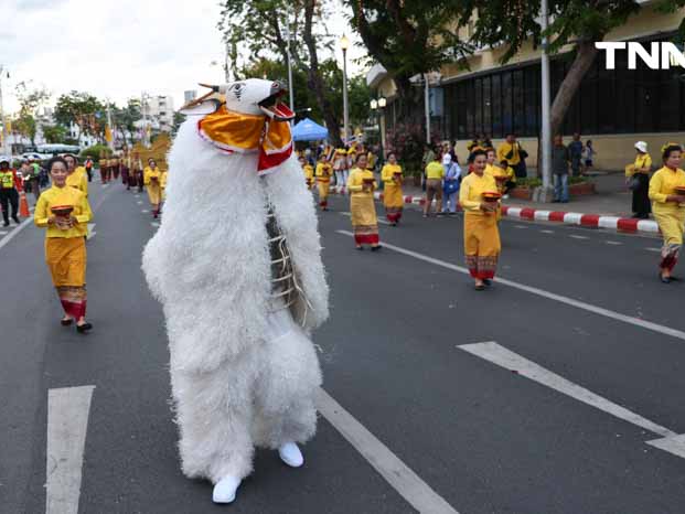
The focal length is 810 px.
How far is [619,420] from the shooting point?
5079 millimetres

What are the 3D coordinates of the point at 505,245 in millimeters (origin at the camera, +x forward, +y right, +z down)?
(13929, 2802, -199)

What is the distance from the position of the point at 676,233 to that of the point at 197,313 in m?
7.45

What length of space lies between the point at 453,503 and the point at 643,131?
28.8 metres

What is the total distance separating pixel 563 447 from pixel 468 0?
698 inches

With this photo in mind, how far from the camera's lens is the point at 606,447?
15.2 ft

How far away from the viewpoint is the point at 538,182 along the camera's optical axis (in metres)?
22.7

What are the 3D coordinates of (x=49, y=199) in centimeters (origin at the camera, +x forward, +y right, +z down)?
(809, -291, -57)

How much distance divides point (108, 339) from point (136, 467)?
3446 millimetres

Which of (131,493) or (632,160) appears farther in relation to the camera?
(632,160)

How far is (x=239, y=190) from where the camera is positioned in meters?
4.01

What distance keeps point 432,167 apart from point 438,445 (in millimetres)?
14776

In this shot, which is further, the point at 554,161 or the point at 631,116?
the point at 631,116

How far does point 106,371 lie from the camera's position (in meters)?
6.61

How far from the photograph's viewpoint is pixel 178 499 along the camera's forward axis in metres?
4.11

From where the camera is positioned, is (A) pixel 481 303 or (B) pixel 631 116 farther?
(B) pixel 631 116

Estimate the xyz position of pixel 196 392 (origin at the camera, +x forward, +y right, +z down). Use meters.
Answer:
(4.05, -0.72, 0.67)

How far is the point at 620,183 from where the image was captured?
25377mm

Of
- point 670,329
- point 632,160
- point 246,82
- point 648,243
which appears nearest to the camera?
point 246,82

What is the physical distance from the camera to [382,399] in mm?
5638

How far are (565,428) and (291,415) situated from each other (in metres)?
1.77

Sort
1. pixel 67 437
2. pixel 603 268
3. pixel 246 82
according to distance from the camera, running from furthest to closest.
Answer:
pixel 603 268
pixel 67 437
pixel 246 82

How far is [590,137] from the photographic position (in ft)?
109
